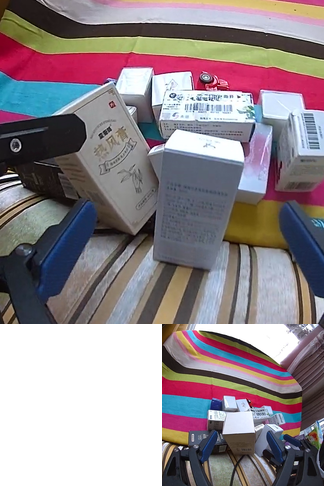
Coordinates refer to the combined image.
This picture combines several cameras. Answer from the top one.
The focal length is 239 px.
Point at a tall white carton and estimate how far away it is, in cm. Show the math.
Position in the image: (196, 194)
Opposite edges: (158, 193), (232, 207)
Apparent size = √((232 − 158)² + (207 − 193)²) = 75 px
Physical size ≈ 4.0 cm
Depth = focal length × physical size ÷ apparent size = 239 × 4.0 ÷ 75 = 12.7 cm
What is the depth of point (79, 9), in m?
0.390
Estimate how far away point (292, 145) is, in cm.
15.6
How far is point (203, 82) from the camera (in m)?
0.231
